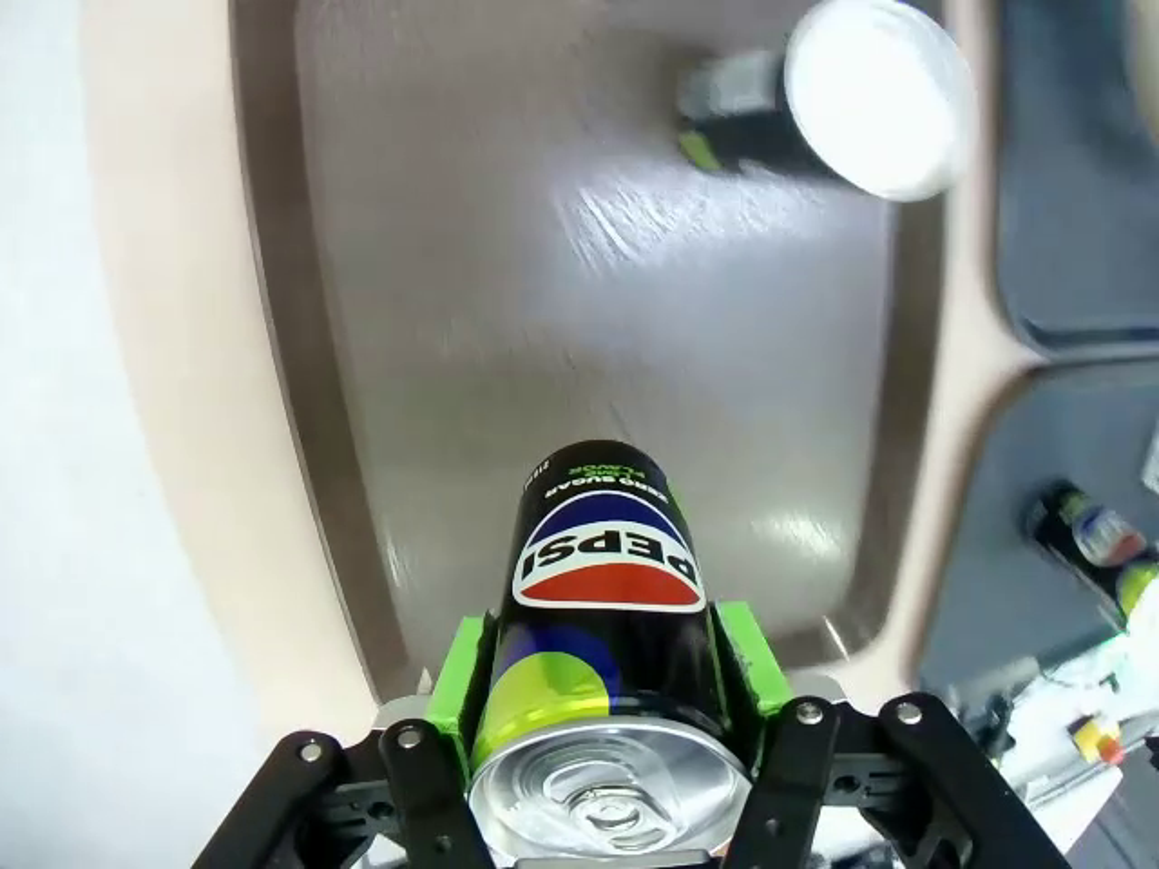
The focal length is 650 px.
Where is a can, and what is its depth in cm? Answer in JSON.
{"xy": [602, 759], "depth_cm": 9.5}
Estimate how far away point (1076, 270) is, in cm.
28.6
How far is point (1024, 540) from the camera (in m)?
0.371
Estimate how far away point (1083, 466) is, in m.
0.353
